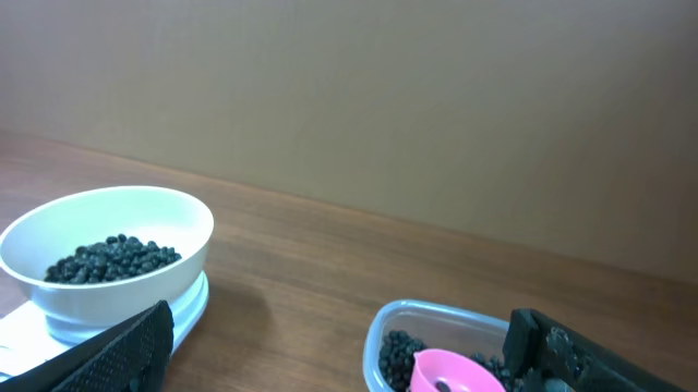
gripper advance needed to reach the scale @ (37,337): 14.9cm
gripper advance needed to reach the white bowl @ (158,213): 28.2cm
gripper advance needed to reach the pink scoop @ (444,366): 14.9cm
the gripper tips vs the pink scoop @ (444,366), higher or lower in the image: higher
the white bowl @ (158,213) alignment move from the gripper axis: left 21.4cm, down 11.4cm
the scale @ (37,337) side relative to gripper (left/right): left
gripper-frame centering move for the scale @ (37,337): left 26.5cm, down 16.4cm
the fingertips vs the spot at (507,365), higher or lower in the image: higher
